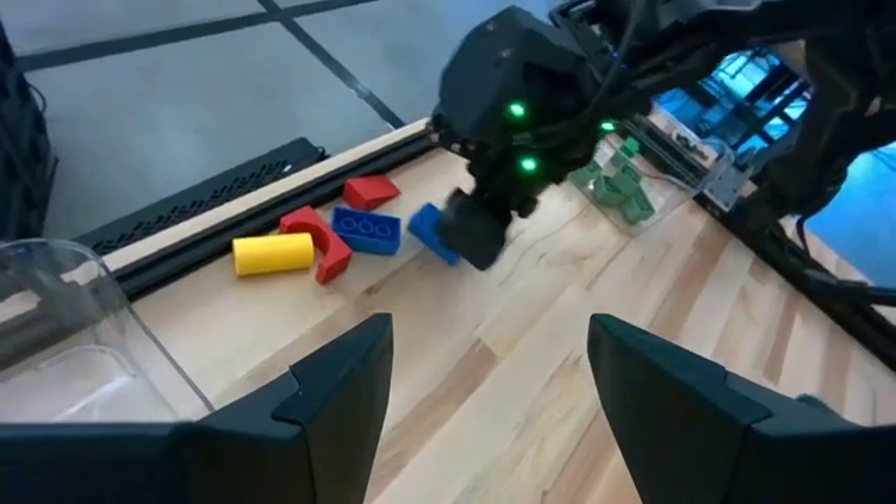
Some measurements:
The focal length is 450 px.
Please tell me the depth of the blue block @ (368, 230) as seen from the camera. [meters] Approximately 0.424 m.
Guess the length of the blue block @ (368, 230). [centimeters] Approximately 6.4 cm.
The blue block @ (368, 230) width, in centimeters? Approximately 3.9 cm.
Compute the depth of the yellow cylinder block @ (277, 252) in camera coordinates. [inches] Approximately 14.5 in.
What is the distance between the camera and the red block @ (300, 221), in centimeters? Approximately 38.8 cm.
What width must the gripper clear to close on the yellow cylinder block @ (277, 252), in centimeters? Approximately 2.9 cm.
